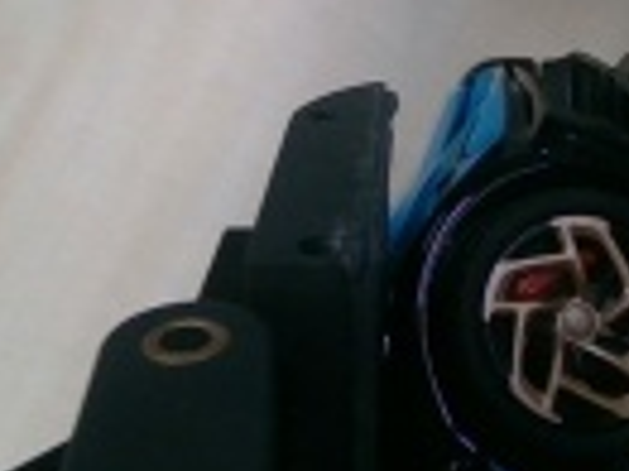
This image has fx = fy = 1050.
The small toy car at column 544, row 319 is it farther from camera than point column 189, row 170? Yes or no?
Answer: no
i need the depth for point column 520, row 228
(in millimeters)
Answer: roughly 81 mm
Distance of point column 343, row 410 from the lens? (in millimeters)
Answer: roughly 76 mm
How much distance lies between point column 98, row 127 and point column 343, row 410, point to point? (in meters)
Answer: roughly 0.109 m
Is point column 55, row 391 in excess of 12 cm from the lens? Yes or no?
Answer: yes
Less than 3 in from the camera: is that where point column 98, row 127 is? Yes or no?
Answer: no
